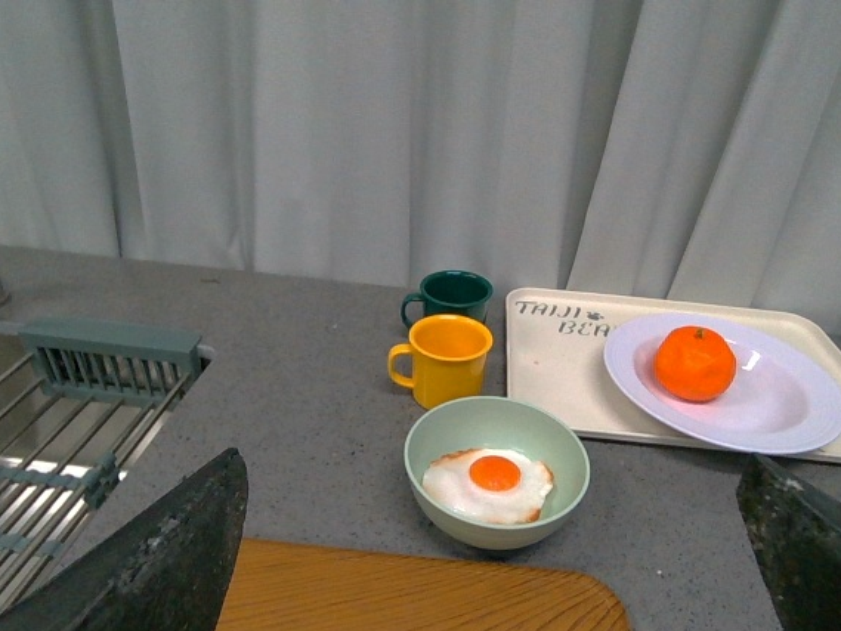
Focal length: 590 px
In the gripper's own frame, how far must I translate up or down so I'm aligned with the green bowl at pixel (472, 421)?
0.216 m down
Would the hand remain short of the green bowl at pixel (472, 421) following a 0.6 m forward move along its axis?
nope
